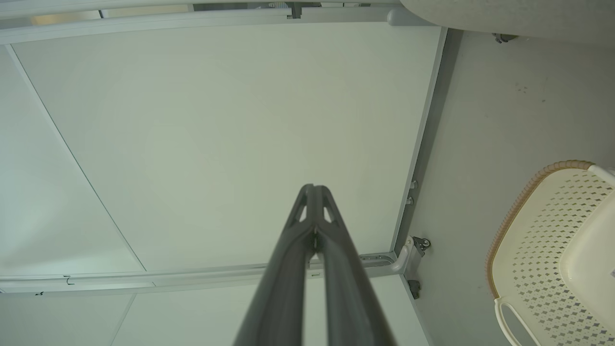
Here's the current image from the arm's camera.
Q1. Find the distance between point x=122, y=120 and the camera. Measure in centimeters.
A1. 70.8 centimeters.

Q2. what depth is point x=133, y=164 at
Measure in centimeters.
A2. 78.4 centimeters.

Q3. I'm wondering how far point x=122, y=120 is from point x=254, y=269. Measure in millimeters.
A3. 773 millimeters.

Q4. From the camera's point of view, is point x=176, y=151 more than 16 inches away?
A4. Yes.

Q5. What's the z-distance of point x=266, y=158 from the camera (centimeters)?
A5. 81.8 centimeters.

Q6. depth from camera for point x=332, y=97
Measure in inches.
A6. 28.5 inches.

